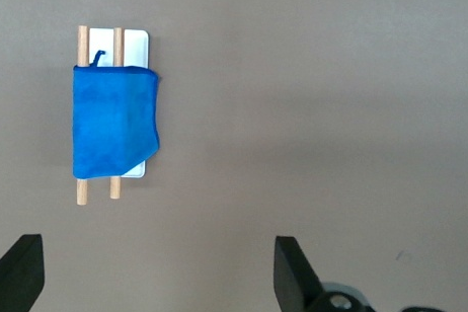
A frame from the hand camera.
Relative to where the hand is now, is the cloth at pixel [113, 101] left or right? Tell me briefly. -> Left, that's it.
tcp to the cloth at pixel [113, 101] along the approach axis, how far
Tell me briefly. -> 37.0 cm or so.
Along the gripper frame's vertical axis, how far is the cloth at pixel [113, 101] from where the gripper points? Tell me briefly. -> Jog 4.3 cm up.
